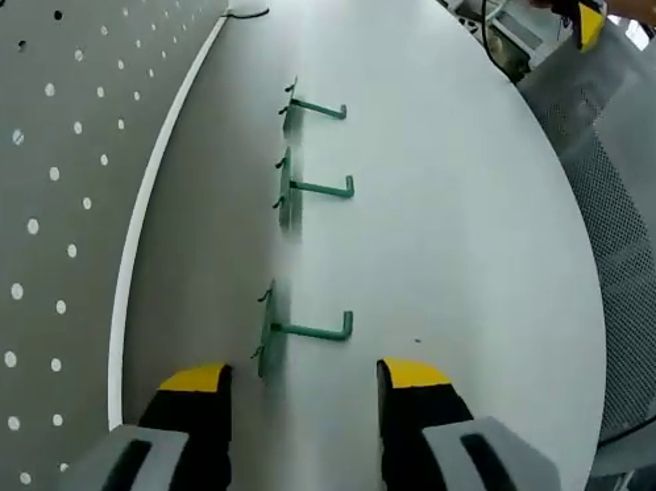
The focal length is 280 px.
Range to the surface at (257, 119)? [centimeters]
Answer:
17.9cm
distance camera the surface at (466, 328)
[centimeters]
Answer:
13.6cm
how far past the surface at (142, 224) is the surface at (519, 155), depth-wise
[centimeters]
Answer:
4.7cm
Checking: how far is the surface at (232, 67) from my camera right now? [centimeters]
Answer:
20.5cm
Depth estimate for the surface at (506, 234), please. [centimeters]
Answer:
16.0cm
depth from camera for the surface at (447, 304)
[centimeters]
Answer:
14.1cm
Give an estimate of the distance between the surface at (232, 67) and the surface at (142, 224). [centimeters]
Answer:
16.5cm
